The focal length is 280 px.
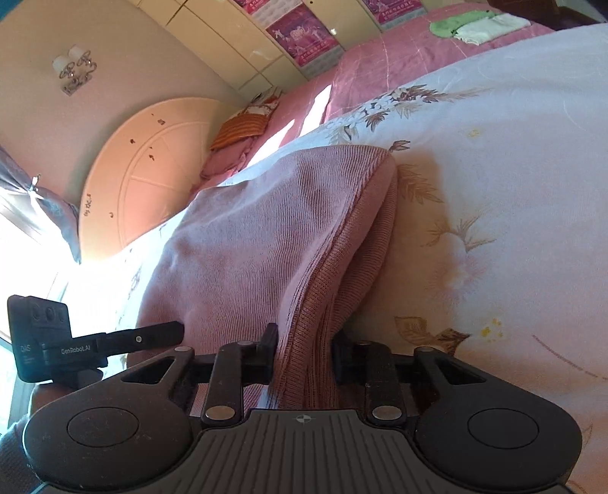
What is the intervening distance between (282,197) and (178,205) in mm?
1517

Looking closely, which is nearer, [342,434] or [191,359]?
[342,434]

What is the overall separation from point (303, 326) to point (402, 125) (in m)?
0.187

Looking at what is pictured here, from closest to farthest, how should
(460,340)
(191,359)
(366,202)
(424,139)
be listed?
(191,359) < (460,340) < (366,202) < (424,139)

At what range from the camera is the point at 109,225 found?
1.137 metres

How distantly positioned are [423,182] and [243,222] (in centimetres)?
12.2

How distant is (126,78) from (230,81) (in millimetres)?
971

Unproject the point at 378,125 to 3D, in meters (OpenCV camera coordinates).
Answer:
(0.064, -0.120, 0.224)

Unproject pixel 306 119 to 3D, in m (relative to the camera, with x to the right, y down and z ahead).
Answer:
(0.007, -0.666, 1.201)

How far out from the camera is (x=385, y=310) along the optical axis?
14.0 cm

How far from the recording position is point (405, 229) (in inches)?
6.19

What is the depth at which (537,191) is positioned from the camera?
0.348 ft

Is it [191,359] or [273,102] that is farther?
[273,102]

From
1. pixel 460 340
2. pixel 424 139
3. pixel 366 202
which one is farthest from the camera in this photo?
pixel 424 139

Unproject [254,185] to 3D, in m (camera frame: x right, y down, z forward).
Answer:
(-0.041, -0.062, 0.222)

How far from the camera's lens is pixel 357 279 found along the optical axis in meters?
0.135

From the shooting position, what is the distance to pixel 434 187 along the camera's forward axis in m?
0.156

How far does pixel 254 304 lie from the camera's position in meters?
0.145

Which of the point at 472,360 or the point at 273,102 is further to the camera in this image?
the point at 273,102

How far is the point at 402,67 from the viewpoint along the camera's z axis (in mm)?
801

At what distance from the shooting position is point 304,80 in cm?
200.2

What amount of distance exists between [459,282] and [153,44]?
8.250 ft

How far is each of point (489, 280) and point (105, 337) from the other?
0.252 metres
